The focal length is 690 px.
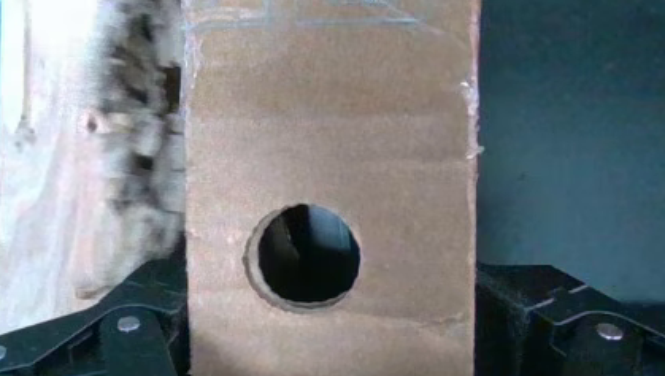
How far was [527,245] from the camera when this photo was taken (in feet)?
1.117

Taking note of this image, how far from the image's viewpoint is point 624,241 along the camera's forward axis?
1.106 feet

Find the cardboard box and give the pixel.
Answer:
(330, 116)

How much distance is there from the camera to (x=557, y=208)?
0.340 meters

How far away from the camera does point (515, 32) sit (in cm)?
34.1
